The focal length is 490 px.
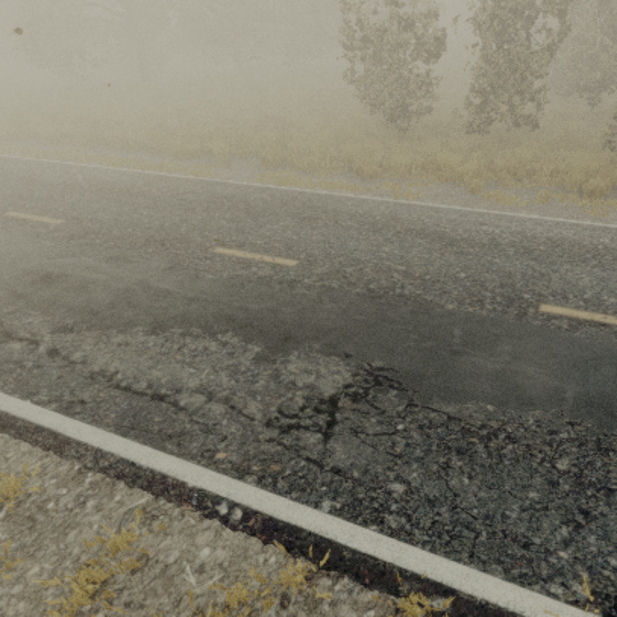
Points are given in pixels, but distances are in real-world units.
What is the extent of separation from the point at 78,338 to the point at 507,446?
497 centimetres

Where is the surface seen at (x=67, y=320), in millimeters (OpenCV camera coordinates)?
(-2947, 169, 6529)

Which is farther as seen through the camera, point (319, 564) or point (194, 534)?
point (194, 534)

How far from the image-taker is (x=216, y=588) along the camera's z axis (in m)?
3.40

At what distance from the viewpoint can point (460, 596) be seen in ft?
9.84

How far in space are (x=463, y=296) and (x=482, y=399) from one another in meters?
1.96

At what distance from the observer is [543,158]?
11515 millimetres

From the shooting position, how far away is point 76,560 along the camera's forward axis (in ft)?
12.5

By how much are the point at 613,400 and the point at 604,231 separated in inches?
186

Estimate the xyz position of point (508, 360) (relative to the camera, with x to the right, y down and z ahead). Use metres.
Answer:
(2.11, 0.54, 4.84)

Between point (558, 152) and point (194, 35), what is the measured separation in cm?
2466

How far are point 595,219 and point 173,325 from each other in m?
7.73

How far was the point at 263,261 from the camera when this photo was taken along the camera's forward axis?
747 cm

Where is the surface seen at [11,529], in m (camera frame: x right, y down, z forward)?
(-2.30, 1.75, 4.11)

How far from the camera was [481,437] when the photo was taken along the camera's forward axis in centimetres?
403

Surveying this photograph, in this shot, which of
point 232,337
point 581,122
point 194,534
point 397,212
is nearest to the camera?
point 194,534

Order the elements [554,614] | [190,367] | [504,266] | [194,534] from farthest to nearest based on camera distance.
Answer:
[504,266]
[190,367]
[194,534]
[554,614]

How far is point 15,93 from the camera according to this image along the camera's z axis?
28.4 m

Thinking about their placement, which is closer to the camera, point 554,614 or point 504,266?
point 554,614

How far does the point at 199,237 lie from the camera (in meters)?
8.54

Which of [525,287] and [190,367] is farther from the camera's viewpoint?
[525,287]

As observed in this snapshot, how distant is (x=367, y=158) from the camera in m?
12.0

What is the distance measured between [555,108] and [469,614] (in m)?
19.4
